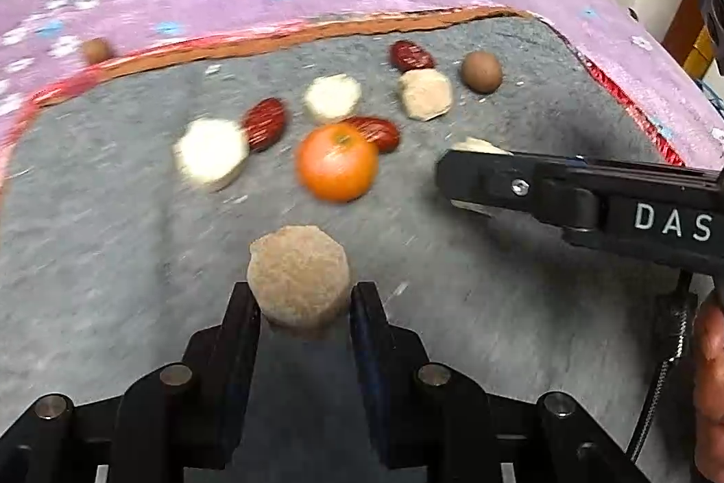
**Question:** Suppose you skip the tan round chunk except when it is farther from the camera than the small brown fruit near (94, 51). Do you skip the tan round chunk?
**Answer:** Yes.

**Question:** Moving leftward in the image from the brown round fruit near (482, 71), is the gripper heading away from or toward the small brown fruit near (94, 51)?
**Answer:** Toward.

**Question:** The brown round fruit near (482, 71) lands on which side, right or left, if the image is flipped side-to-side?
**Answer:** Left.

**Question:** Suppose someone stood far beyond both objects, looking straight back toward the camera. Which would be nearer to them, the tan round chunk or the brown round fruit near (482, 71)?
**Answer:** The brown round fruit.

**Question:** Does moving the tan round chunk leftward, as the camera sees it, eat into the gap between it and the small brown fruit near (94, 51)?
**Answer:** Yes.

